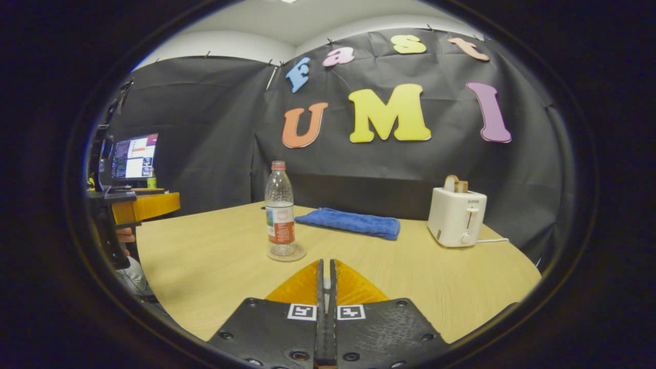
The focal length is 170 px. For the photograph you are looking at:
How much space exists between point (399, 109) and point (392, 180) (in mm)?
344

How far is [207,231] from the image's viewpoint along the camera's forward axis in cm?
38.9

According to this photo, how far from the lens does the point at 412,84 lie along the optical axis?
503mm

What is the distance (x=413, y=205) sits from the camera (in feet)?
1.854

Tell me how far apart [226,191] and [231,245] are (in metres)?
0.821

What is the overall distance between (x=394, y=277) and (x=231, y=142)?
1.256 metres

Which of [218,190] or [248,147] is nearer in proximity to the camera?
[218,190]

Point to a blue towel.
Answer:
(351, 222)

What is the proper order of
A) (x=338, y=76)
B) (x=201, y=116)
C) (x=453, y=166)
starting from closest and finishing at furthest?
(x=453, y=166)
(x=338, y=76)
(x=201, y=116)

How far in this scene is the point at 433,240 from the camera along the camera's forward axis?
38.1 cm

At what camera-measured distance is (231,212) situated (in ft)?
2.061

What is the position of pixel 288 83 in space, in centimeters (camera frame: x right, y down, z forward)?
(-31.2, -90.6, 96.5)

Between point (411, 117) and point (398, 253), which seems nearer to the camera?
point (398, 253)

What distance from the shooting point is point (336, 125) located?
739 mm

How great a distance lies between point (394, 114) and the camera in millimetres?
577

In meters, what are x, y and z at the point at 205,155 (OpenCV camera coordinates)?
(-0.875, -0.272, 0.879)

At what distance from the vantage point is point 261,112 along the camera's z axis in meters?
1.083

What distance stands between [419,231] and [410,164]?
0.282 meters

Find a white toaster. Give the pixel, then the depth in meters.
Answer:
(456, 216), 0.300 meters
